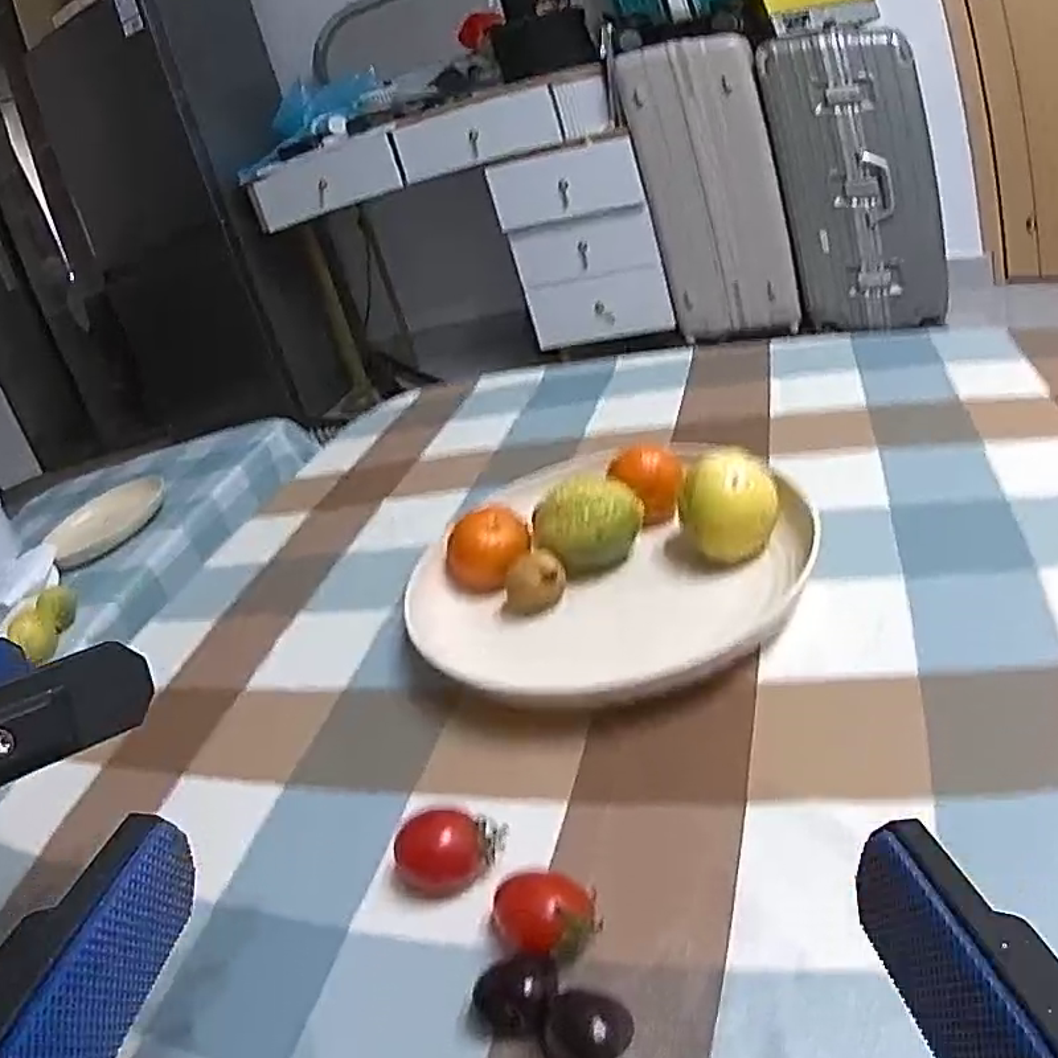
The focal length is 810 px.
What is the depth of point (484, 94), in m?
1.600
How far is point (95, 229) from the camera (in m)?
1.977
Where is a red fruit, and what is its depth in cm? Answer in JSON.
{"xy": [446, 849], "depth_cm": 26.0}
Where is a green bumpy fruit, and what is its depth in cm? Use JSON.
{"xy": [586, 521], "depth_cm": 38.1}
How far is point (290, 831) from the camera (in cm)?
31.7
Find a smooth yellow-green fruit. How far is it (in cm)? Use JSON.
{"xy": [733, 497], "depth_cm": 35.6}
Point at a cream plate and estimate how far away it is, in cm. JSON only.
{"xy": [644, 628], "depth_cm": 35.9}
